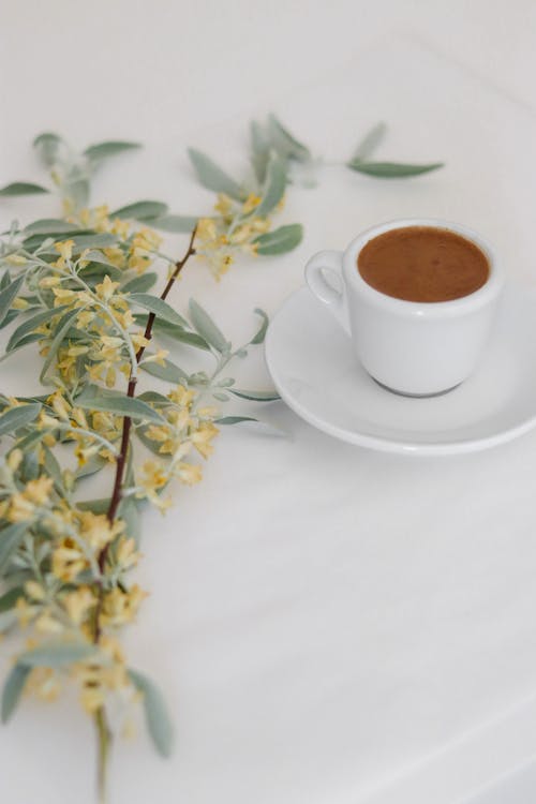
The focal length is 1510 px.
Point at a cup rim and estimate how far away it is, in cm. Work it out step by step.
Pixel: (425, 306)
Edge pixels: (343, 261), (502, 282)
Apparent size = √((502 − 343)² + (282 − 261)²) = 160 px
Physical size ≈ 6.2 cm
Distance = focal length × physical size ÷ apparent size = 1510 × 6.2 ÷ 160 = 58.5 cm
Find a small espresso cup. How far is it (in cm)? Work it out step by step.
Pixel: (404, 324)
Edge pixels: (306, 266), (479, 354)
Apparent size = √((479 − 306)² + (354 − 266)²) = 194 px
Physical size ≈ 7.7 cm
Distance = focal length × physical size ÷ apparent size = 1510 × 7.7 ÷ 194 = 59.9 cm
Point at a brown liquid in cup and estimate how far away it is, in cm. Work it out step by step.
Pixel: (422, 264)
Edge pixels: (357, 259), (489, 269)
Apparent size = √((489 − 357)² + (269 − 259)²) = 132 px
Physical size ≈ 5.3 cm
Distance = focal length × physical size ÷ apparent size = 1510 × 5.3 ÷ 132 = 60.6 cm
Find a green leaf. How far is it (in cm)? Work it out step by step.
Pixel: (392, 168)
Edge pixels: (347, 165), (442, 166)
Apparent size = √((442 − 347)² + (166 − 165)²) = 95 px
Physical size ≈ 4.8 cm
Distance = focal length × physical size ÷ apparent size = 1510 × 4.8 ÷ 95 = 76.3 cm
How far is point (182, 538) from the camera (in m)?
0.567
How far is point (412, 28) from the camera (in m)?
0.914
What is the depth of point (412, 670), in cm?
52.1
